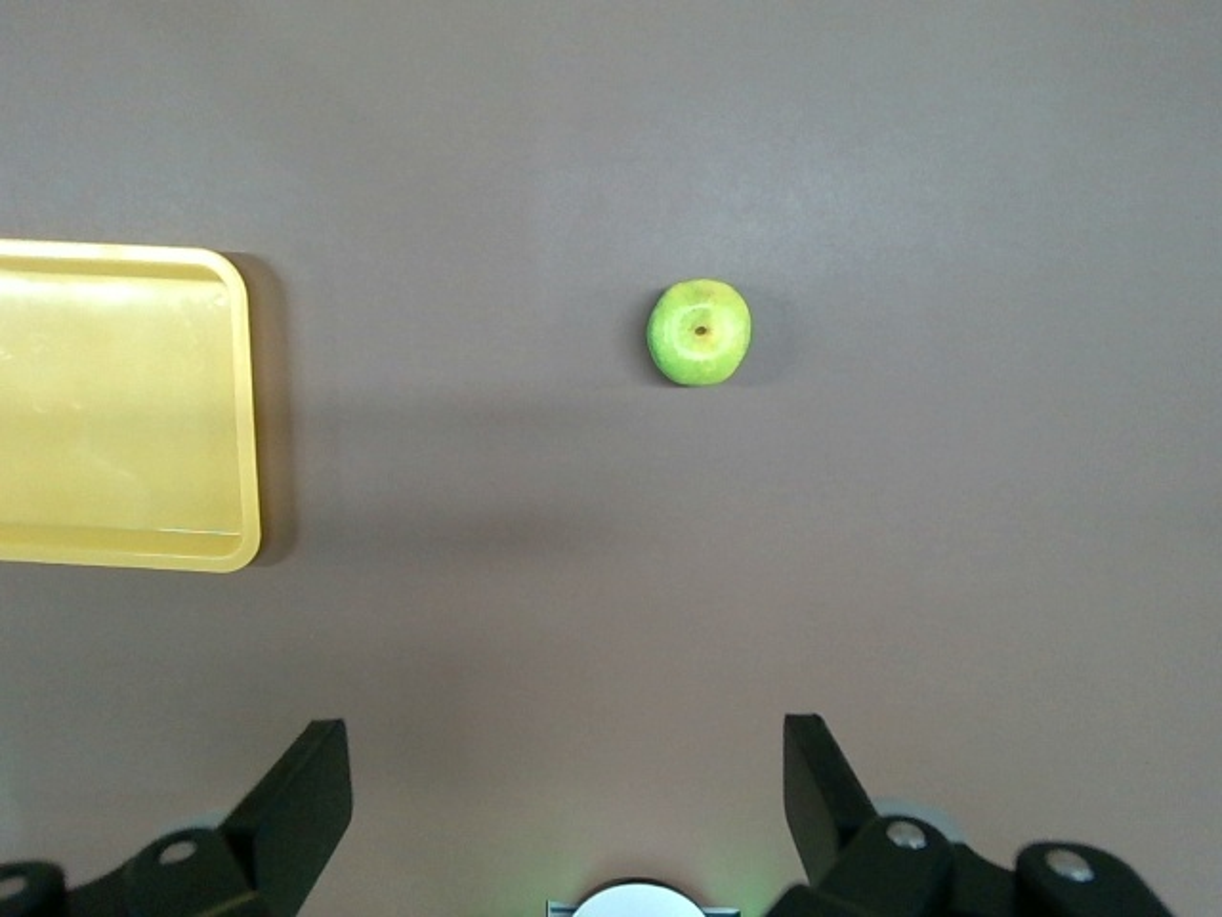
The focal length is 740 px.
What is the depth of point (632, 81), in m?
0.55
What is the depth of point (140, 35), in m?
0.55
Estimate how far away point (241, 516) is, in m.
0.63
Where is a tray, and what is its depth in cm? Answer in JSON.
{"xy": [117, 400], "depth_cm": 61.1}
